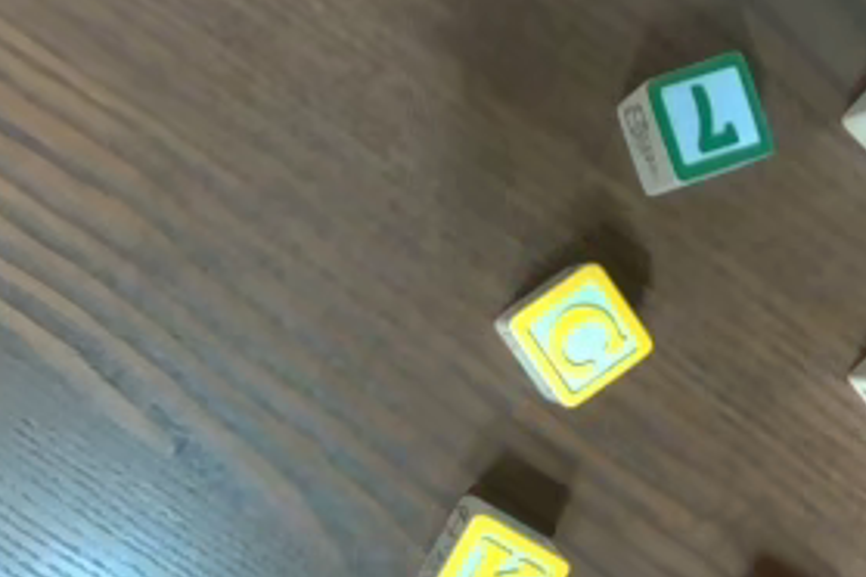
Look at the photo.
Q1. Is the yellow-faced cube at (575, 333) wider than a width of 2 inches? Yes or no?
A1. no

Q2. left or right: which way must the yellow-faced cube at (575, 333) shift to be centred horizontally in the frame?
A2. left

